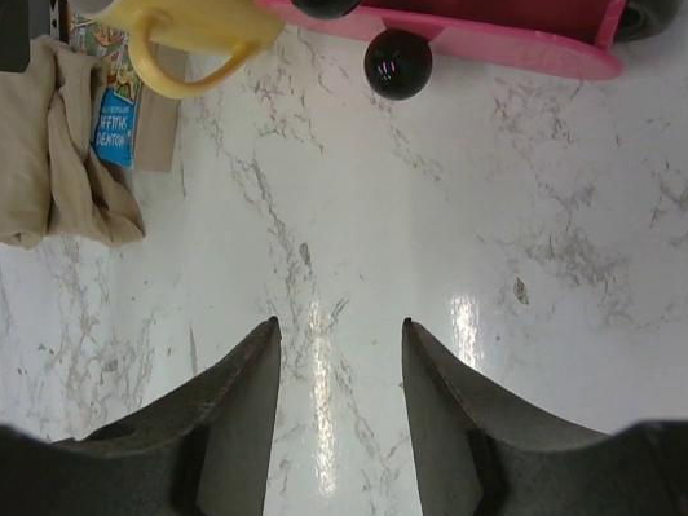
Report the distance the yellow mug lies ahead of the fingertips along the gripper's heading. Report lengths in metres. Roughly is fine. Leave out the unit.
0.17

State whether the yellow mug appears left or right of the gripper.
left

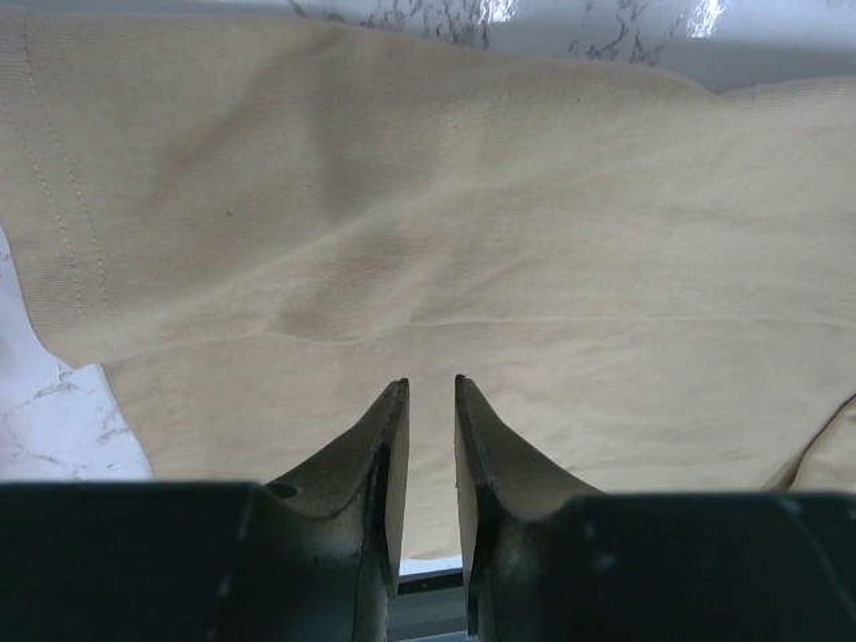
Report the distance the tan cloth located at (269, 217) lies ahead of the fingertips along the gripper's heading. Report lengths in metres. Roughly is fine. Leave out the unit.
0.04

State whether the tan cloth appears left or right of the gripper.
left

